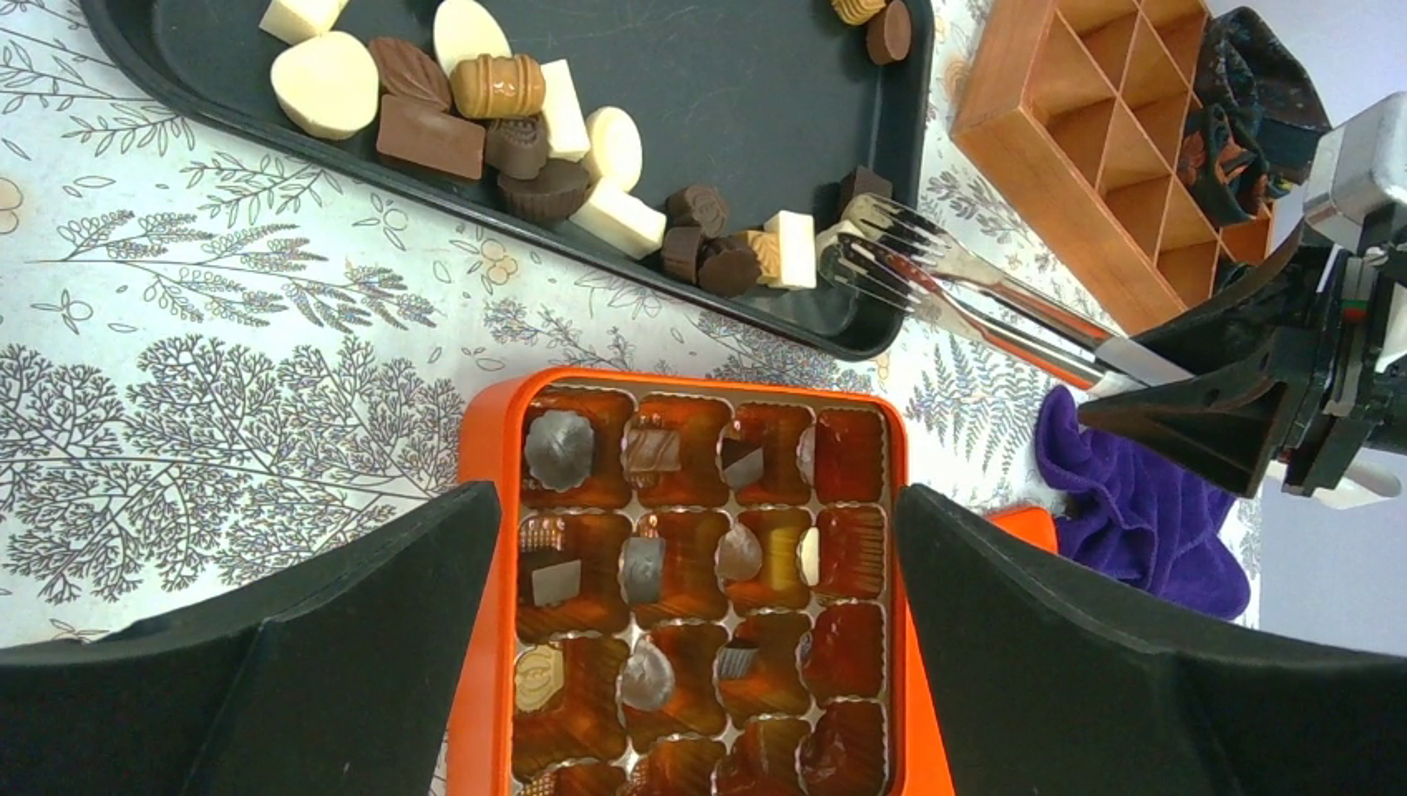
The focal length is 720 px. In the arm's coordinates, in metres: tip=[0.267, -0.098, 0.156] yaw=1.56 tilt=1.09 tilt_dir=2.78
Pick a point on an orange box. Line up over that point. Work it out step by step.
Orange box: pixel (490, 435)
Going straight down, the gripper lands at: (482, 489)
Offset right in the picture ≈ -0.010 m
Offset up in the picture ≈ 0.018 m
Picture right, in the arm's axes = (cos(yaw), sin(yaw)) = (cos(1.56), sin(1.56)) = (0.011, 1.000)
Picture up, in the arm's axes = (-sin(yaw), cos(yaw)) = (-1.000, 0.011)
Move = offset right × picture right + offset up × picture up = -0.010 × (0.011, 1.000) + 0.018 × (-1.000, 0.011) = (-0.018, -0.010) m
Target = tip + move = (0.267, -0.098) + (-0.018, -0.010) = (0.249, -0.108) m
Length of the move = √((-0.018)² + (-0.010)²) = 0.021 m
Lined up to begin with (within 0.02 m)? 0.021 ≥ 0.02, so no
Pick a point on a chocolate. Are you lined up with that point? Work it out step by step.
Chocolate: pixel (427, 140)
Going straight down, the gripper lands at: (482, 489)
Offset right in the picture ≈ -0.031 m
Offset up in the picture ≈ 0.123 m
Picture right, in the arm's axes = (cos(yaw), sin(yaw)) = (cos(1.56), sin(1.56)) = (0.011, 1.000)
Picture up, in the arm's axes = (-sin(yaw), cos(yaw)) = (-1.000, 0.011)
Move = offset right × picture right + offset up × picture up = -0.031 × (0.011, 1.000) + 0.123 × (-1.000, 0.011) = (-0.123, -0.030) m
Target = tip + move = (0.267, -0.098) + (-0.123, -0.030) = (0.144, -0.128) m
Length of the move = √((-0.123)² + (-0.030)²) = 0.127 m
Lined up (within 0.02 m)? 0.127 ≥ 0.02, so no
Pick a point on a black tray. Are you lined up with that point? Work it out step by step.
Black tray: pixel (749, 87)
Going straight down, the gripper lands at: (482, 489)
Offset right in the picture ≈ 0.123 m
Offset up in the picture ≈ 0.200 m
Picture right, in the arm's axes = (cos(yaw), sin(yaw)) = (cos(1.56), sin(1.56)) = (0.011, 1.000)
Picture up, in the arm's axes = (-sin(yaw), cos(yaw)) = (-1.000, 0.011)
Move = offset right × picture right + offset up × picture up = 0.123 × (0.011, 1.000) + 0.200 × (-1.000, 0.011) = (-0.199, 0.125) m
Target = tip + move = (0.267, -0.098) + (-0.199, 0.125) = (0.068, 0.027) m
Length of the move = √((-0.199)² + 0.125²) = 0.235 m
Lined up (within 0.02 m)? 0.235 ≥ 0.02, so no
